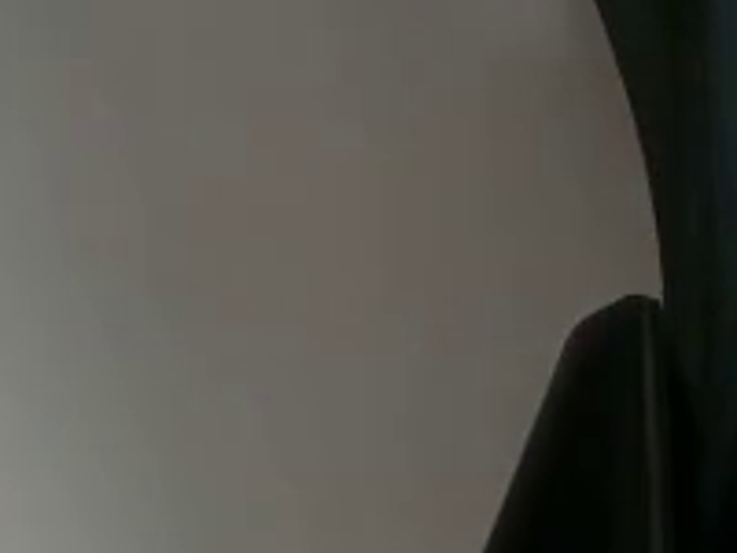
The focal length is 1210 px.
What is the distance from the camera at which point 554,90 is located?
150 mm

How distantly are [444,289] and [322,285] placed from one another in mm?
16

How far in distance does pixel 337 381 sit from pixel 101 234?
0.035m

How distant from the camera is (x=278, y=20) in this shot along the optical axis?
0.159 meters

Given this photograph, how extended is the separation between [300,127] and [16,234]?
3.9 cm

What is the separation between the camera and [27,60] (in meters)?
0.167

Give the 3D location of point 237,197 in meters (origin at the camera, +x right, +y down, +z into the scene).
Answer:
(-0.015, -0.010, 0.162)

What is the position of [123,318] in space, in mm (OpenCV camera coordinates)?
(-30, 6, 166)

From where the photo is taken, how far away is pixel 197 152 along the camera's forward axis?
16.2 centimetres

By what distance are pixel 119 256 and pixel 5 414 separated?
0.085 ft

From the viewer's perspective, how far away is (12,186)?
0.551 feet

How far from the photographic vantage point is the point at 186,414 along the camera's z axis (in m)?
0.165

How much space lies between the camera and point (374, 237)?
15.8 cm

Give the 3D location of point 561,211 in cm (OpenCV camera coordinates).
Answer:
(2.5, -0.8, 15.1)

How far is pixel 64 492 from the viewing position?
16.9cm

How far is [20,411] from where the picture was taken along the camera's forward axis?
6.67 inches
